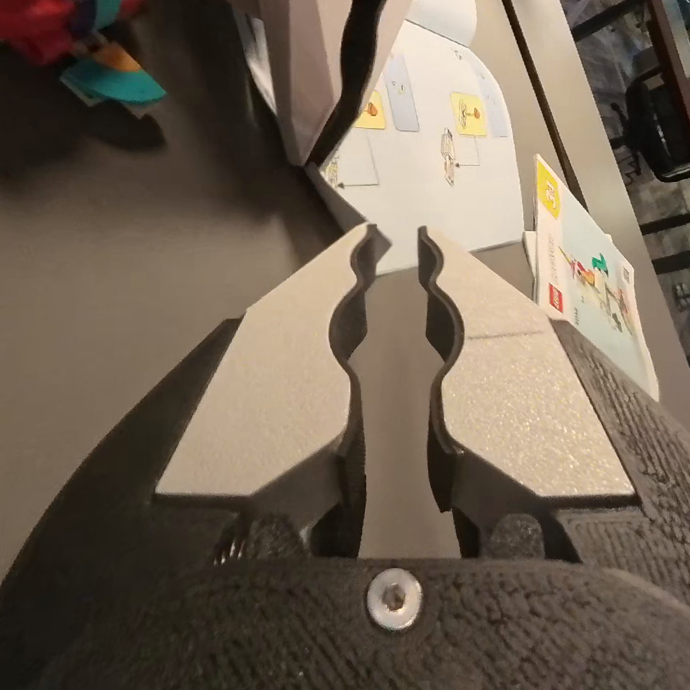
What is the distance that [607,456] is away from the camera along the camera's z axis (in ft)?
0.224

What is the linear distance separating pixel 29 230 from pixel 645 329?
45.2 cm

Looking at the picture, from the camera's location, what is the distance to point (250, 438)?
0.254 feet

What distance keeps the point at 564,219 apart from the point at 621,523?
0.996 feet

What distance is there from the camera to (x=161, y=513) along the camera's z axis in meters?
0.070

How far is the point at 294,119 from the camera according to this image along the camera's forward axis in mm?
136

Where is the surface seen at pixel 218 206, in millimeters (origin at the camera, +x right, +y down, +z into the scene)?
(-36, -42, 139)

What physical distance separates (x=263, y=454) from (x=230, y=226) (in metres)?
0.087

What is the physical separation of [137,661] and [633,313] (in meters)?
0.415

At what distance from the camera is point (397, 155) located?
7.44 inches

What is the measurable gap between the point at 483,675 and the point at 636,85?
2984 mm

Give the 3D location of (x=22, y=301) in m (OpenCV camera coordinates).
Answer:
(-0.066, -0.011, 0.107)

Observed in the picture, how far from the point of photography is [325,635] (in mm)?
53

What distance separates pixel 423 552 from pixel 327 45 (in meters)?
0.166

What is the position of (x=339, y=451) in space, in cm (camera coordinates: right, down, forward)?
(0.0, 1.5, 7.4)

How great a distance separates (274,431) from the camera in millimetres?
78

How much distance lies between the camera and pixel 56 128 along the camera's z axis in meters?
0.114

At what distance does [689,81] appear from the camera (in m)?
1.603
